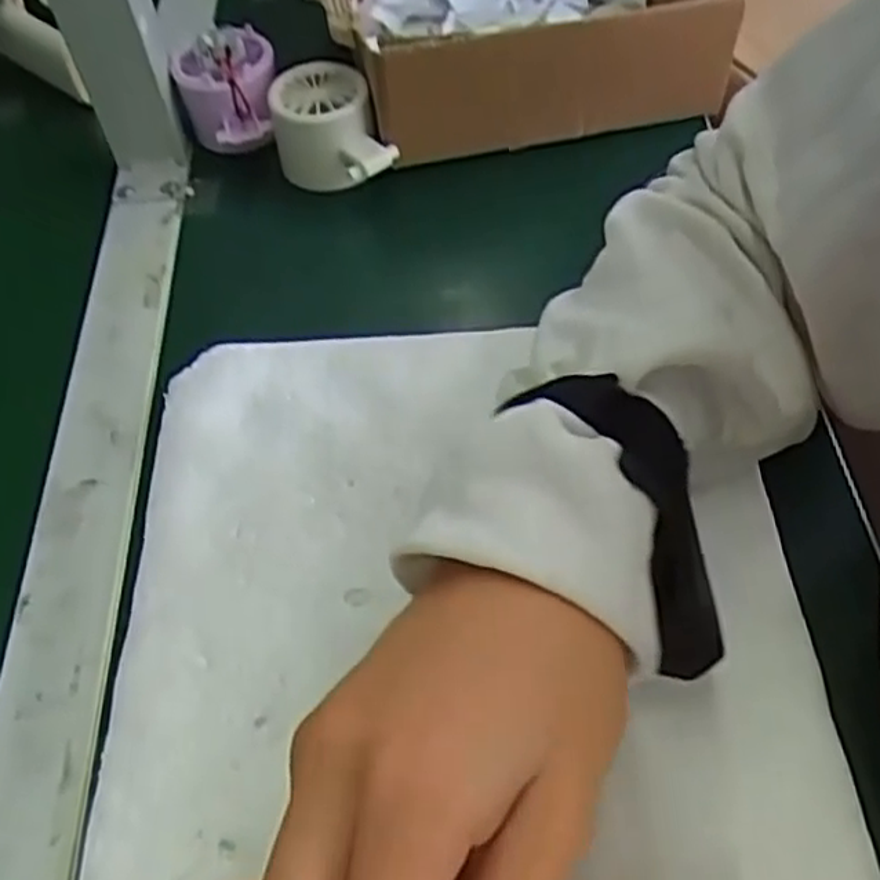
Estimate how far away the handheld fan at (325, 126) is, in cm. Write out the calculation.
Opposite edges: (295, 65), (353, 187)
Real span ≈ 7.4 cm
Span in pixels = √((353 − 295)² + (187 − 65)²) = 135 px
Focal length ≈ 910 px
Depth = focal length × real span / span in pixels = 910 × 7.4 / 135 = 49.9 cm
